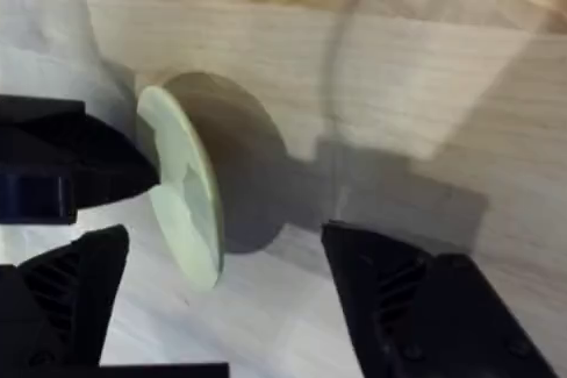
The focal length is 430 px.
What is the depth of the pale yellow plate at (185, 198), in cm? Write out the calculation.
Actual size ≈ 10.7 cm
Opposite edges: (160, 87), (205, 287)
Apparent size = √((205 - 160)² + (287 - 87)²) = 205 px
Distance from the camera = focal length × actual size / apparent size = 430 × 10.7 / 205 = 22.4 cm
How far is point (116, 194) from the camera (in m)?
0.248
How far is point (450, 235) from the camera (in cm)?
18.9
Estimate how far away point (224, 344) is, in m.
0.322
